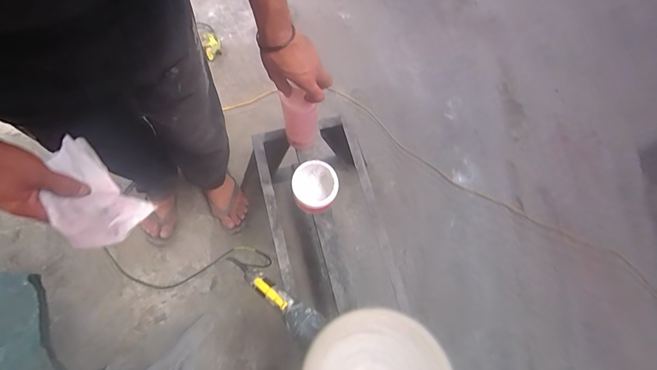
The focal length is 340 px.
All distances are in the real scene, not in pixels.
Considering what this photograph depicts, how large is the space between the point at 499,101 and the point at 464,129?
18.1 cm

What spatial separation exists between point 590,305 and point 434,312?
45.5cm

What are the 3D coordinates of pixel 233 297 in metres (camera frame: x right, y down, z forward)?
(-0.288, 0.342, 1.041)

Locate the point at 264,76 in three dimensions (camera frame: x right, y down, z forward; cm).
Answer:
(-24.0, -40.4, 127.4)

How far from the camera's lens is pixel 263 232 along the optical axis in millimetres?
1084

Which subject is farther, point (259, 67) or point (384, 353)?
point (259, 67)

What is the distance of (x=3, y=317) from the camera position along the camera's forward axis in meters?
0.517

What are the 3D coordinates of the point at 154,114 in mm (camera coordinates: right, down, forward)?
(-290, -118, 570)

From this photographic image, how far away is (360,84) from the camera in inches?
50.20

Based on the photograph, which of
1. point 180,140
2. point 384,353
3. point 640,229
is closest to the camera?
point 384,353

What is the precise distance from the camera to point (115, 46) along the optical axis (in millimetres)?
460

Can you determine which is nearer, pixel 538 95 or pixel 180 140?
pixel 180 140

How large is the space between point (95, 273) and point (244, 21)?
101.6 centimetres

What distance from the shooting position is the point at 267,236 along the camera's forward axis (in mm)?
1079

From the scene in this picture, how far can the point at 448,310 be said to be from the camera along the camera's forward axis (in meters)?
1.031

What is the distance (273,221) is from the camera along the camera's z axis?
0.791 meters

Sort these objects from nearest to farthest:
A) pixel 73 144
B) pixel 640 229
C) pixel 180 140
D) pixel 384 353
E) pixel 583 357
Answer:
pixel 73 144, pixel 384 353, pixel 180 140, pixel 583 357, pixel 640 229

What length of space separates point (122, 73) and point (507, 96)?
1.234 metres

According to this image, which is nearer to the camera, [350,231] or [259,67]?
[350,231]

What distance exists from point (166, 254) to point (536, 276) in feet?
3.709

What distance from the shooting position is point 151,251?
1073mm

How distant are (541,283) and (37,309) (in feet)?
3.939

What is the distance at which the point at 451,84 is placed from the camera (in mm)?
1271
